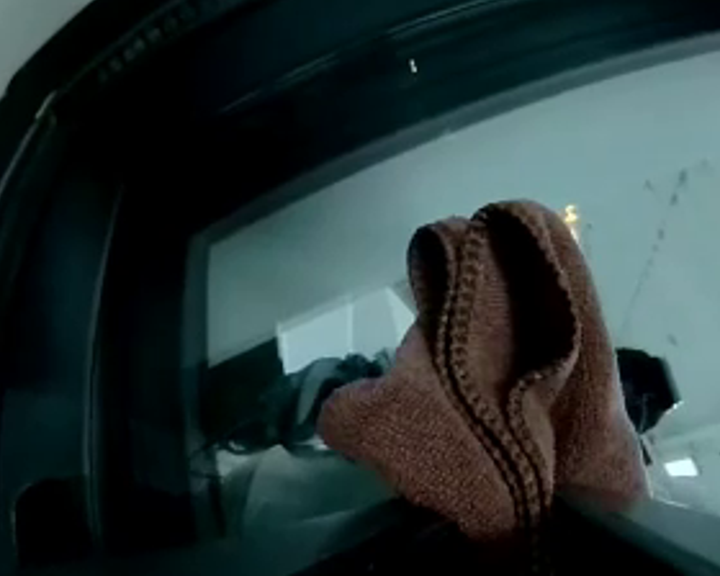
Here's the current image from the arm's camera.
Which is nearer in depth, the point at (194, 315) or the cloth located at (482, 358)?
The cloth located at (482, 358)

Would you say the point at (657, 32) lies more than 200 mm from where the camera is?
Yes

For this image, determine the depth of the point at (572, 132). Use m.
0.389 m

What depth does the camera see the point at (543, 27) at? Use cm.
27.8 cm

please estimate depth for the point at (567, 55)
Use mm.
300 mm

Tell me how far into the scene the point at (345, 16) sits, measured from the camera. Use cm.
27.1 cm

